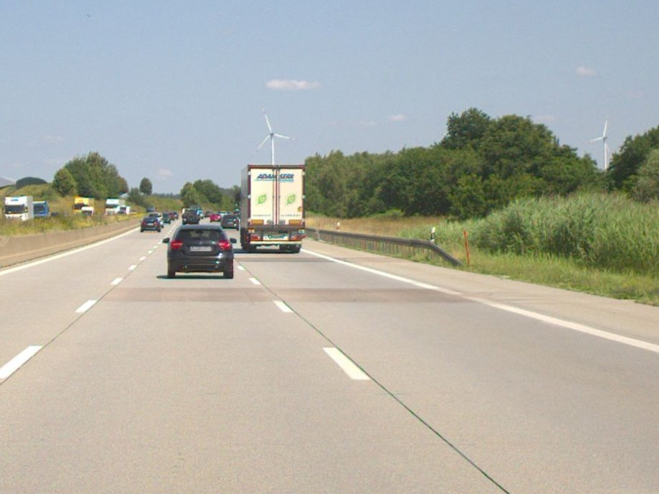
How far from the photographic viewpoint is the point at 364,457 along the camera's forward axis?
15.9 m

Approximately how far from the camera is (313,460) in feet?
50.9

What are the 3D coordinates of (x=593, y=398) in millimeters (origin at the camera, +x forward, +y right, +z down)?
(21119, 2249, 1284)

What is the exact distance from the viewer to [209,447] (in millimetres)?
16439

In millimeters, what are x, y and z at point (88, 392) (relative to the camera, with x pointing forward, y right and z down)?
(21388, -2103, 1260)

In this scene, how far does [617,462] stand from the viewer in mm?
15678

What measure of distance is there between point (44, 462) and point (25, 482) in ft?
3.75

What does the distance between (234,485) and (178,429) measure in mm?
3752

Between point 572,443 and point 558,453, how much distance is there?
711mm

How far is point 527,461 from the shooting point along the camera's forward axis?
51.4 feet

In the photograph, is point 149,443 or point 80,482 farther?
point 149,443

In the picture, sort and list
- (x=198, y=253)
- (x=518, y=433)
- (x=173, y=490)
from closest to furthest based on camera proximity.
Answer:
1. (x=173, y=490)
2. (x=518, y=433)
3. (x=198, y=253)

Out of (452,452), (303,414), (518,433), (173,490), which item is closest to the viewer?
(173,490)

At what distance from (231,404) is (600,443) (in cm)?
396

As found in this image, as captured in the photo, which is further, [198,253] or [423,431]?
[198,253]

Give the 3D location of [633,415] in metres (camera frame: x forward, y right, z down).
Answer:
(19.31, 2.37, 1.31)

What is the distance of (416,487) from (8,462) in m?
2.73

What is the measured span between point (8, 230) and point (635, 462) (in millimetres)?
62785

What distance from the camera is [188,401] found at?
2053 centimetres

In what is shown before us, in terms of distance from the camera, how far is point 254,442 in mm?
16811

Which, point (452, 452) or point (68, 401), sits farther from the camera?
point (68, 401)

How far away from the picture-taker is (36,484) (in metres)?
14.1

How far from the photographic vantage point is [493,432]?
58.5 feet
